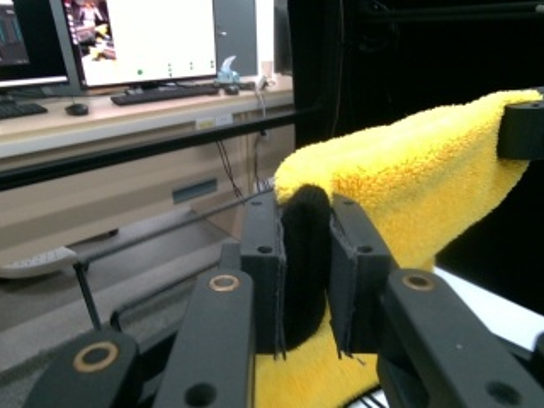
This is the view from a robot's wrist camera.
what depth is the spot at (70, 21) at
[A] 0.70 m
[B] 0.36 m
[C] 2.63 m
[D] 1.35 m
D
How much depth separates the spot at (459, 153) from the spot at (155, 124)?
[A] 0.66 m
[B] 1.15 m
B
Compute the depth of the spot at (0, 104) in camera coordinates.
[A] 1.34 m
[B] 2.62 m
A
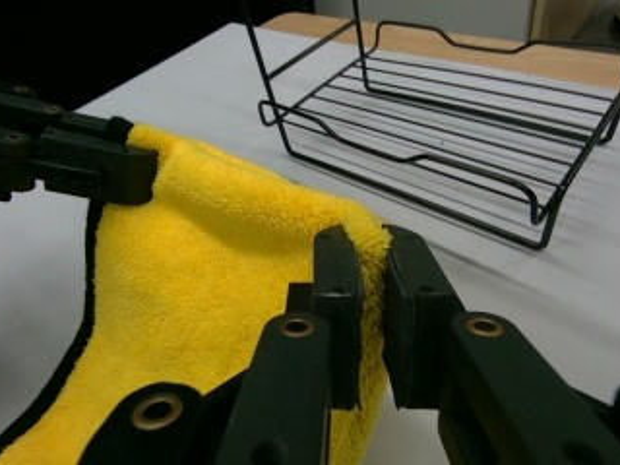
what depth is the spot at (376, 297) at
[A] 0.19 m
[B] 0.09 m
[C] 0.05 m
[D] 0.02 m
B
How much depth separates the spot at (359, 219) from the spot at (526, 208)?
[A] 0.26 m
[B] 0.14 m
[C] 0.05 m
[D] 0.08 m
B
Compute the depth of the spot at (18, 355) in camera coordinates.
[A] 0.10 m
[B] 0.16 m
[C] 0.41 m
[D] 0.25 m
D
